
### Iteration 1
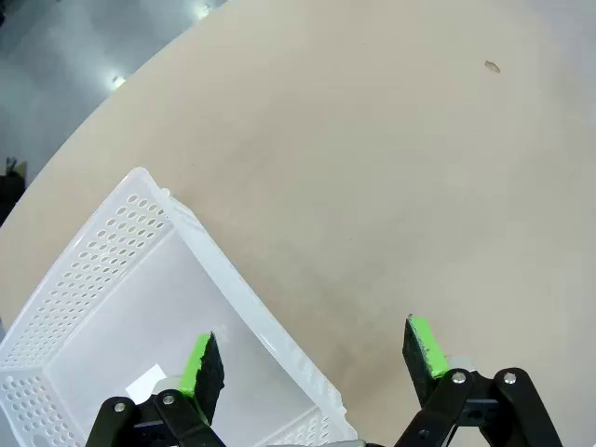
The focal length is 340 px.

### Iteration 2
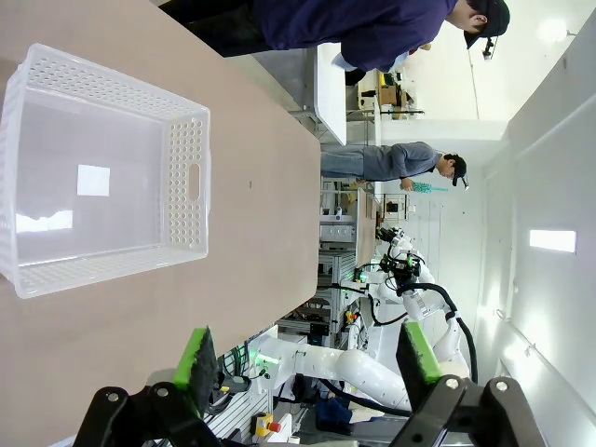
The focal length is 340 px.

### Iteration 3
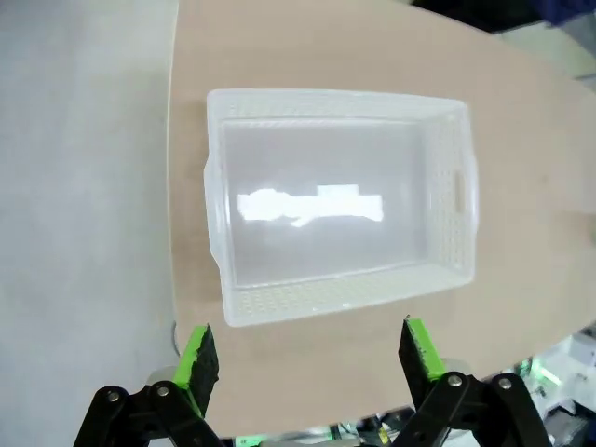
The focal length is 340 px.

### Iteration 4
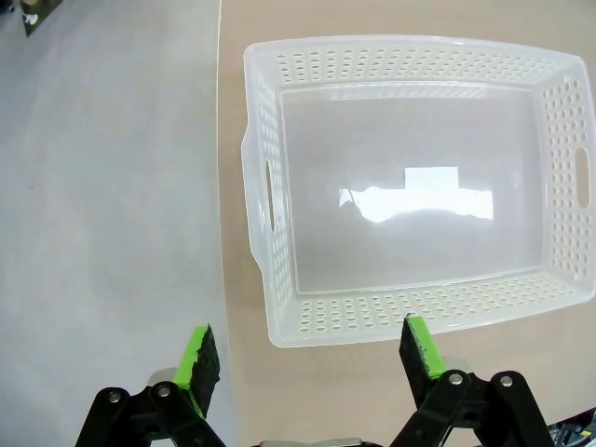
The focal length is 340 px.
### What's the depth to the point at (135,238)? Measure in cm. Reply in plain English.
Roughly 110.0 cm.

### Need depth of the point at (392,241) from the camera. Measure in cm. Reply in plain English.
That's 29.1 cm.

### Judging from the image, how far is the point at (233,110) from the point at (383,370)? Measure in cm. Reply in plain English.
roughly 28.7 cm

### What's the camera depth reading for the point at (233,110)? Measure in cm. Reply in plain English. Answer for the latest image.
Roughly 28.5 cm from the viewpoint.

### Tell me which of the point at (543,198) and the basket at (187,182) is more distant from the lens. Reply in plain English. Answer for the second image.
It's the point at (543,198).

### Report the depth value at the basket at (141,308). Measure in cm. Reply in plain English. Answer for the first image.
Its depth is about 26.5 cm.

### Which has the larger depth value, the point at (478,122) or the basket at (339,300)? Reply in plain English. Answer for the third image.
It's the point at (478,122).

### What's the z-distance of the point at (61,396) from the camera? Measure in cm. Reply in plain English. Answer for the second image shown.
The camera is 28.6 cm from the point at (61,396).

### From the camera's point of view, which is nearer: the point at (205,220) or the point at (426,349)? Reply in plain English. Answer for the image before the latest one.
That would be the point at (426,349).

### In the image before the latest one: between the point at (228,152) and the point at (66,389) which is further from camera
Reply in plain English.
The point at (66,389) is more distant.

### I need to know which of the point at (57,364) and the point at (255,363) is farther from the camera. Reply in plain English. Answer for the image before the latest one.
The point at (57,364) sits farther back.

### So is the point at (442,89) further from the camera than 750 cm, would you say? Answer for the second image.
nope

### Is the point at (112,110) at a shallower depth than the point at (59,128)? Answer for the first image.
yep

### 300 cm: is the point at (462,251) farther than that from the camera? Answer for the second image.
yep

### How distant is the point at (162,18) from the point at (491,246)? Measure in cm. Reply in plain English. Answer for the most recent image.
It comes to 122.2 cm.

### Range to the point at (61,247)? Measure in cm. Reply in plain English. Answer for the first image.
The depth is 28.9 cm.

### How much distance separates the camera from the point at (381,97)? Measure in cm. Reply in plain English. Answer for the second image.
Maybe 399.6 cm.

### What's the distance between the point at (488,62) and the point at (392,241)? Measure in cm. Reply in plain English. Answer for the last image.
That's roughly 17.9 cm.

